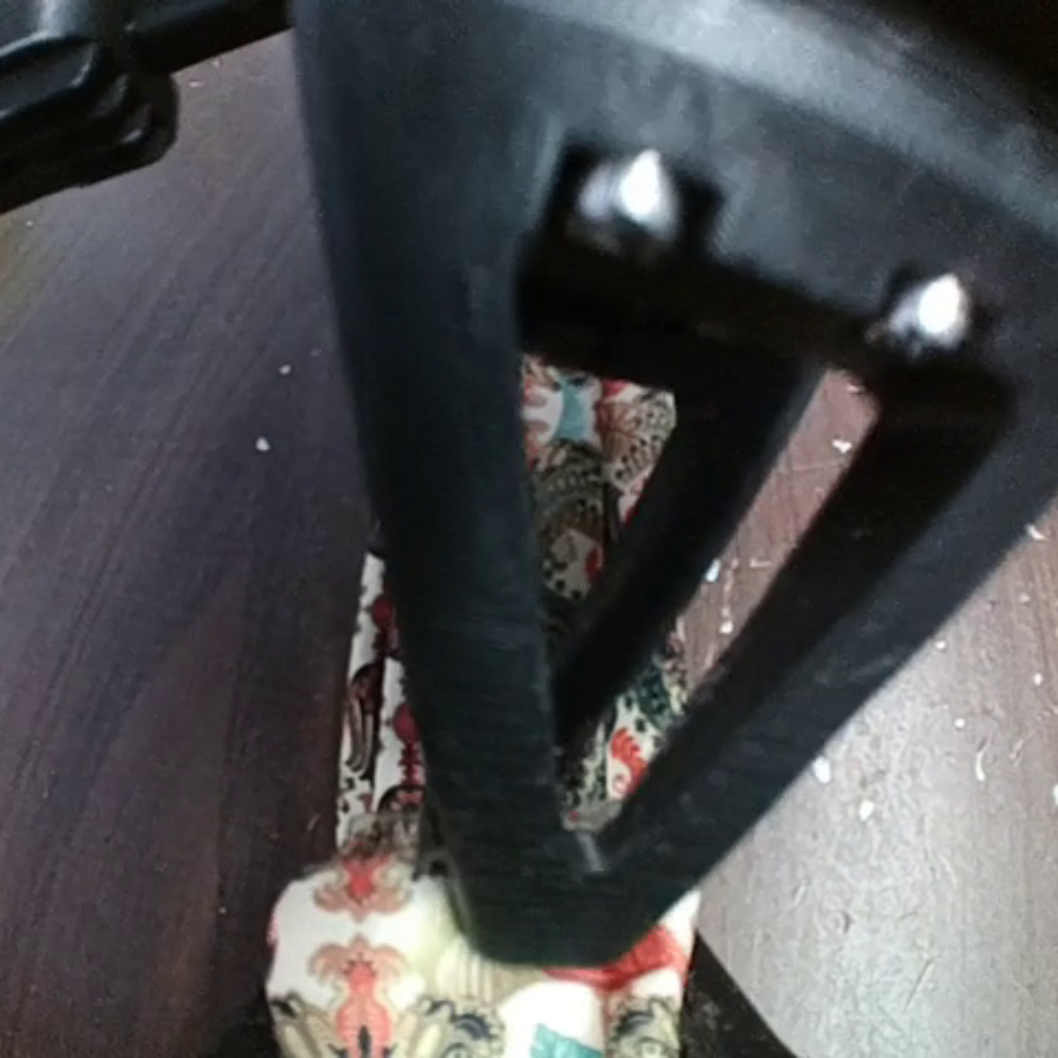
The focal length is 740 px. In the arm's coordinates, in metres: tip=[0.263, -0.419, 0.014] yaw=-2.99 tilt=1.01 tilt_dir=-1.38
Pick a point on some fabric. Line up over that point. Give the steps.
Fabric: pixel (375, 975)
Going straight down, the gripper lands at: (498, 935)
Offset right in the image: about -0.010 m
Offset up in the image: about -0.007 m
Image right, in the arm's axes = (cos(yaw), sin(yaw)) = (cos(-2.99), sin(-2.99)) = (-0.989, -0.151)
Image up, in the arm's axes = (-sin(yaw), cos(yaw)) = (0.151, -0.989)
Move = offset right * image right + offset up * image up = -0.010 * (-0.989, -0.151) + (-0.007) * (0.151, -0.989) = (0.009, 0.008) m
New position = tip + move = (0.263, -0.419) + (0.009, 0.008) = (0.272, -0.411) m
Distance to move = sqrt(0.009^2 + 0.008^2) = 0.012 m
Lined up already (within 0.02 m)? 0.012 < 0.02, so yes
